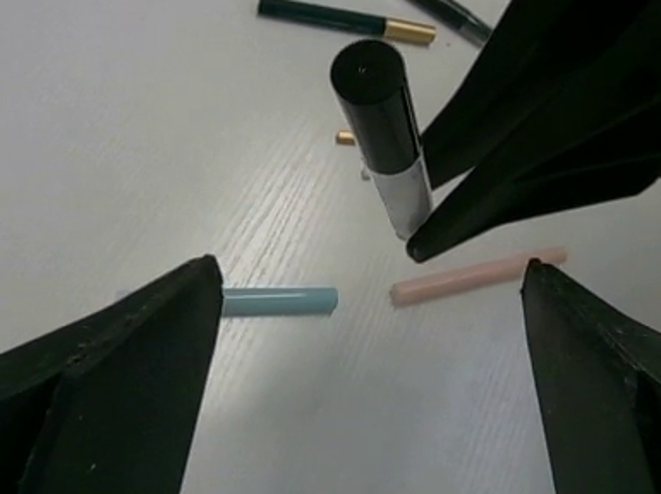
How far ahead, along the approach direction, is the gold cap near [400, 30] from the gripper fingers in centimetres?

33.4

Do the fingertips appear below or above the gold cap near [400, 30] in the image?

below

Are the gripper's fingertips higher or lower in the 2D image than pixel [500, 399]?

higher

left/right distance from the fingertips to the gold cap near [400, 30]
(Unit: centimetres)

right 0.9

